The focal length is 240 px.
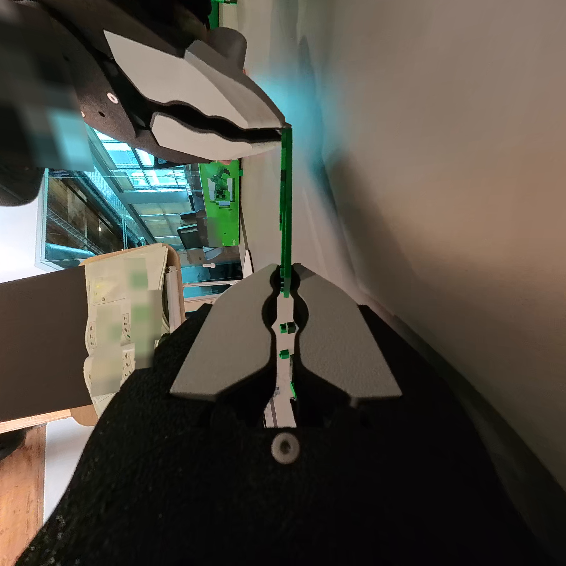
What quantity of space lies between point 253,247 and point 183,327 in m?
0.362

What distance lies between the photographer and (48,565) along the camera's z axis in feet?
0.126

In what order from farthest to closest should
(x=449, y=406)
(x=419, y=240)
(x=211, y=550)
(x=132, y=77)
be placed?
(x=132, y=77), (x=419, y=240), (x=449, y=406), (x=211, y=550)

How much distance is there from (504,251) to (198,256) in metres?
4.512

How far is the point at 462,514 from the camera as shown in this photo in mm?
41

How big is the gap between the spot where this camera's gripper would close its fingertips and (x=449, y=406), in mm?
102

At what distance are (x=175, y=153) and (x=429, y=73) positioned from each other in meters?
0.164

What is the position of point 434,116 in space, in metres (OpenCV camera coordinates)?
(0.047, -0.052, 0.074)

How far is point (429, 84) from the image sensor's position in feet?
0.241

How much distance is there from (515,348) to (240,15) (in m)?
0.447

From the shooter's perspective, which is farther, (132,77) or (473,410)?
(132,77)

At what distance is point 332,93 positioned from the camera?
0.126m

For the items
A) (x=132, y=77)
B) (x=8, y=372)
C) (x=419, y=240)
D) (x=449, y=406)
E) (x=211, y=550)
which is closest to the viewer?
(x=211, y=550)

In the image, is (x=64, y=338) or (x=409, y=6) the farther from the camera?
(x=64, y=338)

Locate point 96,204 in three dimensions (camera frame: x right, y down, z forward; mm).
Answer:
(-3649, -1541, 4640)

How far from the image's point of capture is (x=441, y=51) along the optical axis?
69mm

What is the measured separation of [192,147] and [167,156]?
0.030 meters

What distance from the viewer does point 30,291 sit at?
0.513 m

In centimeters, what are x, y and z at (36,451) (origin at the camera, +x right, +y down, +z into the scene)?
(-300.1, 205.2, 289.3)

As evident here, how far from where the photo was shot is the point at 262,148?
15.5 cm

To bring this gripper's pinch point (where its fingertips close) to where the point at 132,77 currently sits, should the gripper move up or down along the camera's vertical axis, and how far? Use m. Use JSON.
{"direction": "up", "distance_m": 0.104}

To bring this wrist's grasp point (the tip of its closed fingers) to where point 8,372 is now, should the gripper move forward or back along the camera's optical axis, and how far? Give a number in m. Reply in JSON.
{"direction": "forward", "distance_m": 0.329}

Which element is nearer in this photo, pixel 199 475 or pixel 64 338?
pixel 199 475

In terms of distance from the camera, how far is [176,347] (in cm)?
7.7

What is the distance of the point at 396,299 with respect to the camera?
9.9cm

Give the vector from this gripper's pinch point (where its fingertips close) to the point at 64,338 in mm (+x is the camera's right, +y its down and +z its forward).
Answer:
(-444, 121, 338)

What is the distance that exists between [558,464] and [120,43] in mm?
223
